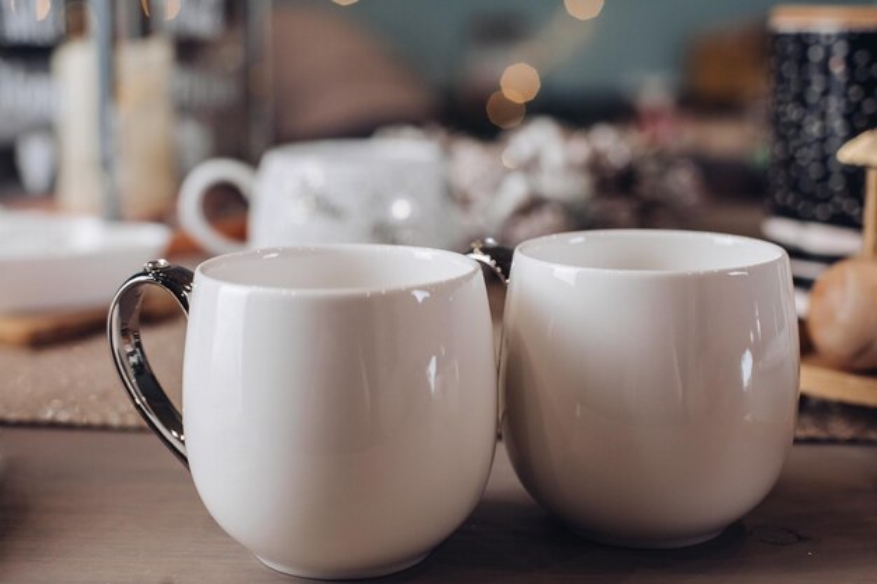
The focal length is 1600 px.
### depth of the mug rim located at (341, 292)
44.8 cm

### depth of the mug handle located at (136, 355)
51.9 cm

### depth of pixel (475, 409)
47.6 cm

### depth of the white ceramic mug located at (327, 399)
45.1 cm

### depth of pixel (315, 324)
44.7 cm

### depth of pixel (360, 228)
75.1 cm

